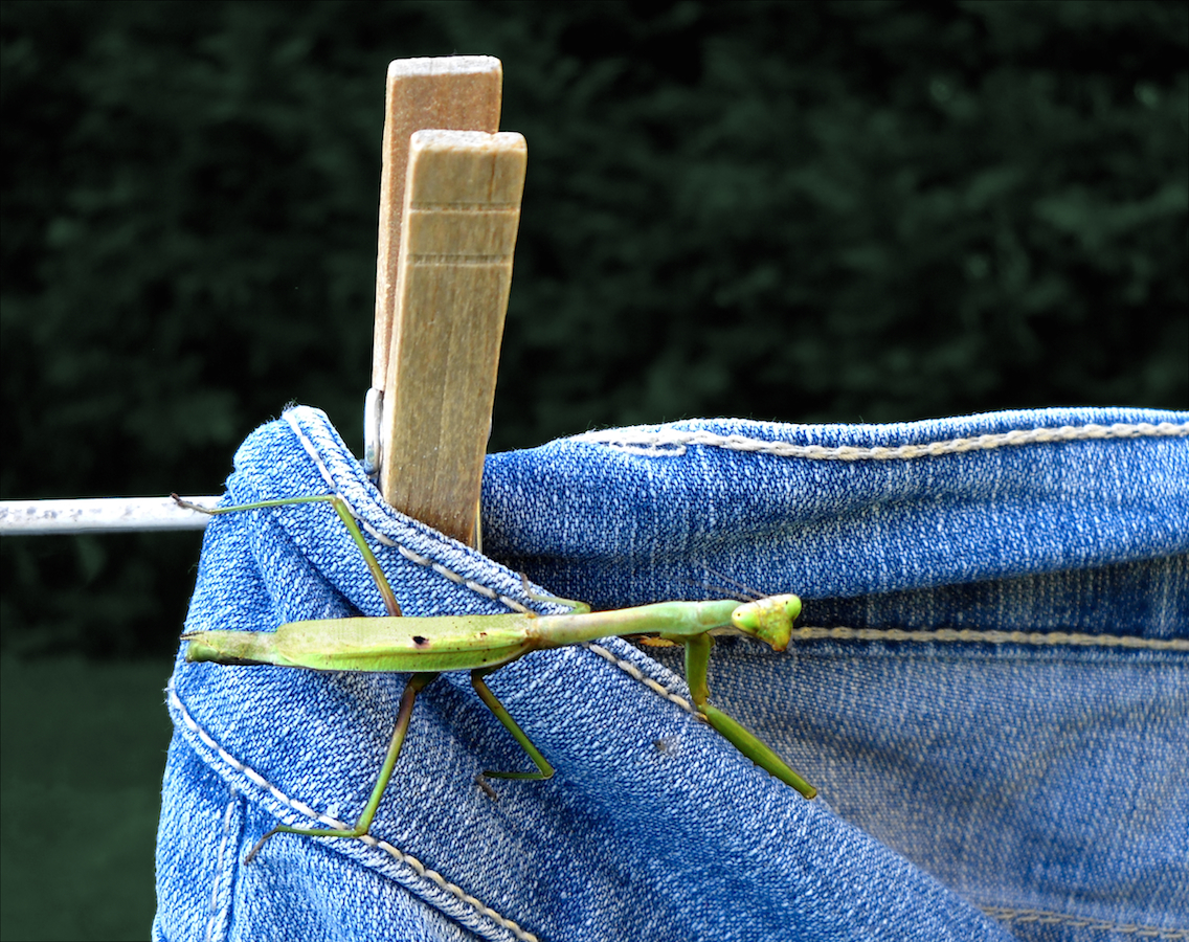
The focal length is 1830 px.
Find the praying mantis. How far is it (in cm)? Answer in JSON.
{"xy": [491, 655], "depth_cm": 21.0}
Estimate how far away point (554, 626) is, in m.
0.212
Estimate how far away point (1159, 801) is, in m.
0.272
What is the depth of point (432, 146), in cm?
18.0
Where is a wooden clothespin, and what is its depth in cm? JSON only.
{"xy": [440, 285], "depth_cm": 18.8}
